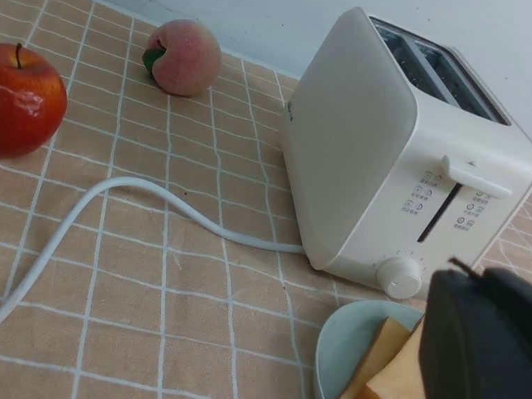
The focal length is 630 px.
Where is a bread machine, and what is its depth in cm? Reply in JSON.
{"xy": [390, 175], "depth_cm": 41.8}
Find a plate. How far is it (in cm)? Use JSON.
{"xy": [345, 339], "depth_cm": 44.3}
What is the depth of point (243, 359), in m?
0.415
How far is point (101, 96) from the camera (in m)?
0.574
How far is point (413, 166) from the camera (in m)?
0.417
